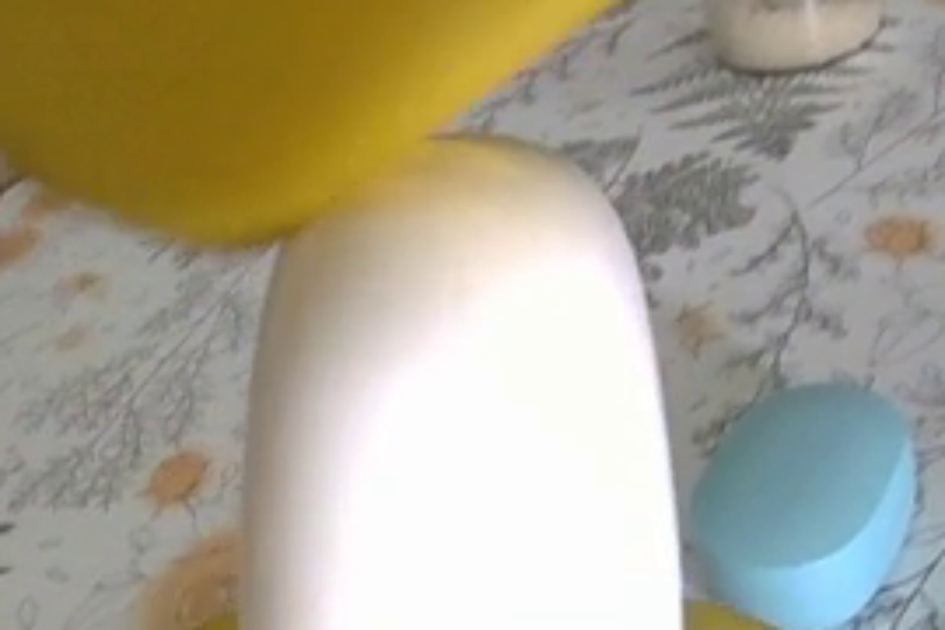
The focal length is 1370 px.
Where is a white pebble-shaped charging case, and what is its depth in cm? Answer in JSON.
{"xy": [463, 551], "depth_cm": 5.5}
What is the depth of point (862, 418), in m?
0.30
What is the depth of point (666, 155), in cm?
47.9
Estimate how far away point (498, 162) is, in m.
0.07
